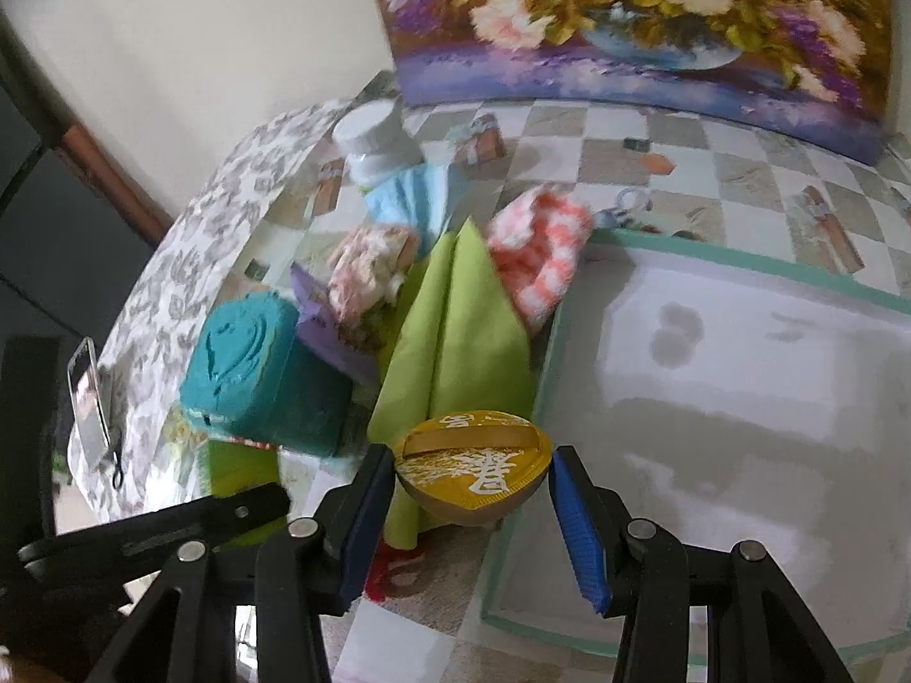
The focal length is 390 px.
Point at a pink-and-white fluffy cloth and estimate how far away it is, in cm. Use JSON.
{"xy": [536, 239], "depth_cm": 21.2}
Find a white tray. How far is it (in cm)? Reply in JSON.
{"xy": [745, 397], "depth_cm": 18.5}
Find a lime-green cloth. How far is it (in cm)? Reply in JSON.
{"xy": [461, 353], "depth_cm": 19.5}
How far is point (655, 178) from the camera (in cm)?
27.4
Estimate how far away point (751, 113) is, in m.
0.27
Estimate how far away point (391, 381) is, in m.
0.19
